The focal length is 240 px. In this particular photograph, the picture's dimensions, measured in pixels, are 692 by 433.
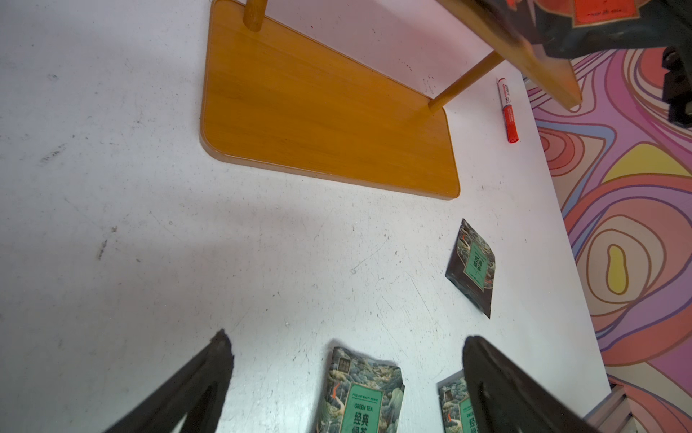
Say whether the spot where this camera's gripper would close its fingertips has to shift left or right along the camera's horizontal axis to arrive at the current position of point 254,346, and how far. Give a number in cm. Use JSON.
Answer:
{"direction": "left", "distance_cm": 6.1}

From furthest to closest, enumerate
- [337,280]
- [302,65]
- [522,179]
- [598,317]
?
[598,317] → [522,179] → [302,65] → [337,280]

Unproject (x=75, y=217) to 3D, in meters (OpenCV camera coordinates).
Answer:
(-0.145, 0.002, 0.128)

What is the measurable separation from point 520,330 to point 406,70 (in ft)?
1.224

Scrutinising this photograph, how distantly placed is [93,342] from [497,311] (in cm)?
37.9

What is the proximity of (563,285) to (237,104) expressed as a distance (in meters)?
0.584

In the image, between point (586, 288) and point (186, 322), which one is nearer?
point (186, 322)

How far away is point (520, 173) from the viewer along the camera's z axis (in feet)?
1.523

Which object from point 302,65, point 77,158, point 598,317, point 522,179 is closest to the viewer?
point 77,158

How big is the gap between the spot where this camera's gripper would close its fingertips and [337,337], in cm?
10.2

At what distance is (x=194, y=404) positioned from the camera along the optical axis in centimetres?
7.3

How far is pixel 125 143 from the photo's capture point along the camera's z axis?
0.148 m

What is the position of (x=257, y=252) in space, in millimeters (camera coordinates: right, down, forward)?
(-64, 26, 172)

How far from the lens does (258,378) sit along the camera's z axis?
154 mm

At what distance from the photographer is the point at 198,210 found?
160mm

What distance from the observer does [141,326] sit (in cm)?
13.1

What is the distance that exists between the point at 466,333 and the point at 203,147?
1.007ft

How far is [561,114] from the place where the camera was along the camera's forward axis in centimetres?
61.9

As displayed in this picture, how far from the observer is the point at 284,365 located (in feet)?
0.537

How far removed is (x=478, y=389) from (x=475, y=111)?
45.0 cm

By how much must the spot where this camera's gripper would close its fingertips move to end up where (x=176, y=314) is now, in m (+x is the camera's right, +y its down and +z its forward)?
(-0.100, 0.005, 0.045)

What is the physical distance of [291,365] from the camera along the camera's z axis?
166mm

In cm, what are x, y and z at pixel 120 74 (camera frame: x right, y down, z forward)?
(-14.7, -8.4, 15.5)

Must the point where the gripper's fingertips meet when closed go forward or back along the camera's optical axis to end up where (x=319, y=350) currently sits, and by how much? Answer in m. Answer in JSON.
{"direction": "forward", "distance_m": 0.084}

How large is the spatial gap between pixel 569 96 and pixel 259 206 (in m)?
0.270

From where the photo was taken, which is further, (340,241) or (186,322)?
(340,241)

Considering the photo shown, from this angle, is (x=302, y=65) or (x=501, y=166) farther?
(x=501, y=166)
